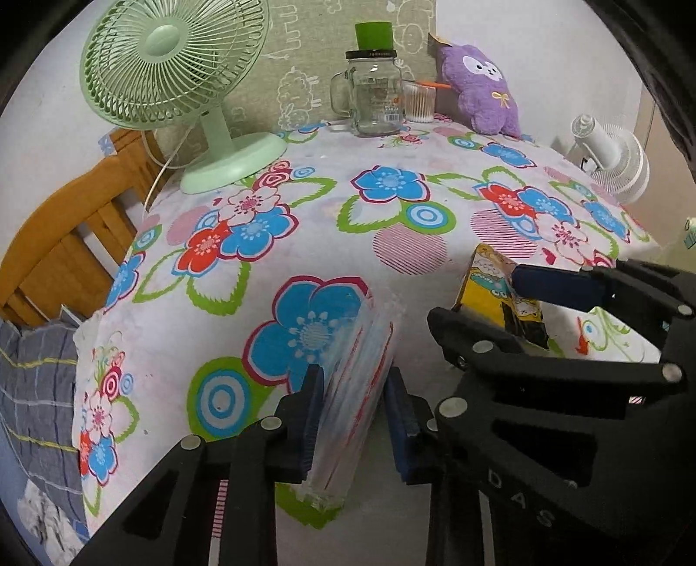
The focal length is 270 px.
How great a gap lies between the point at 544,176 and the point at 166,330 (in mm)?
450

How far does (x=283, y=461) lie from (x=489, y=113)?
51.6 cm

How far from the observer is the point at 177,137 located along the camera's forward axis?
1.124 ft

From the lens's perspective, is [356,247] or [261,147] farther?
[261,147]

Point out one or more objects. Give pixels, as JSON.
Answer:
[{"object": "clear plastic pack", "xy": [357, 392]}]

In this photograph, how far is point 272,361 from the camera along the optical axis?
0.473 feet

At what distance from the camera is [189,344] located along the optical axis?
0.15m

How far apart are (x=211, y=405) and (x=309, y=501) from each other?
0.07 meters

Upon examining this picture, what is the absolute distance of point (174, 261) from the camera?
211mm

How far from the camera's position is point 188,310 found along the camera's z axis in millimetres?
172

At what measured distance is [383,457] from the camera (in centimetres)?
10.9

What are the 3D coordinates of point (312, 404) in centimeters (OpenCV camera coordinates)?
(-1.3, 3.5, 8.8)

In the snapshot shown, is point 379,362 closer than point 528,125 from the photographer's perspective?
Yes

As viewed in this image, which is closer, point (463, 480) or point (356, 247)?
point (463, 480)

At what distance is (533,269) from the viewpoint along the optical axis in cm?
11.6

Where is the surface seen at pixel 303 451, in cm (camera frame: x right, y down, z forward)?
(-1.4, 4.2, 6.7)

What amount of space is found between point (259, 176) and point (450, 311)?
0.949 feet

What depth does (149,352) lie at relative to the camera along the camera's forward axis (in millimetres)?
152
